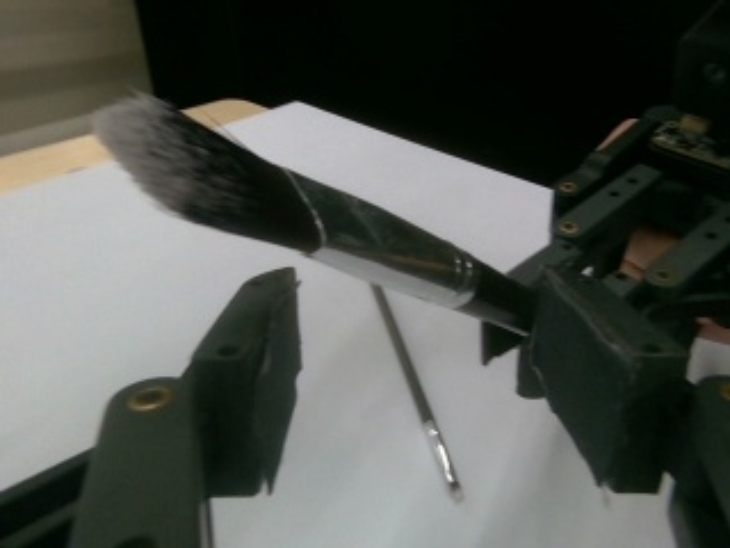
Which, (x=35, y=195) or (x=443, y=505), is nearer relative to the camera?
(x=443, y=505)

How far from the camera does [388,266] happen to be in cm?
7.6

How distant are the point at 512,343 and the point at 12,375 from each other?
0.735 feet

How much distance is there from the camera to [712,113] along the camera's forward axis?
0.552 feet

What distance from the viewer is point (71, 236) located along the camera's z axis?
1.049 ft

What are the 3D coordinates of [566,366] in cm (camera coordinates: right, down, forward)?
(3.6, 1.6, 8.7)

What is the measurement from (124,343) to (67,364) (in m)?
0.026

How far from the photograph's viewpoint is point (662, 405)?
7.0 centimetres

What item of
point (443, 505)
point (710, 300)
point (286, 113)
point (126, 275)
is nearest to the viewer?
point (710, 300)

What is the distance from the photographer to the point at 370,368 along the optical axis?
10.20 inches

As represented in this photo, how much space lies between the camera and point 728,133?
0.168m

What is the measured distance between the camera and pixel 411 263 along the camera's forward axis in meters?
0.080

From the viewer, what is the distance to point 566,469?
0.736 feet

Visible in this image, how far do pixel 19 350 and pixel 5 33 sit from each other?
1.404m

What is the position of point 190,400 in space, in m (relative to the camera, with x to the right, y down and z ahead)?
(-0.025, 0.018, 0.070)

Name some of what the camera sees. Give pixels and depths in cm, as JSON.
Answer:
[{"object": "thin metal stick", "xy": [416, 396], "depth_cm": 24.5}, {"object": "brush", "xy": [343, 229], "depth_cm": 6.6}]

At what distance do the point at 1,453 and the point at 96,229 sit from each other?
0.548ft

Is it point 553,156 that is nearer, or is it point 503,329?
point 503,329
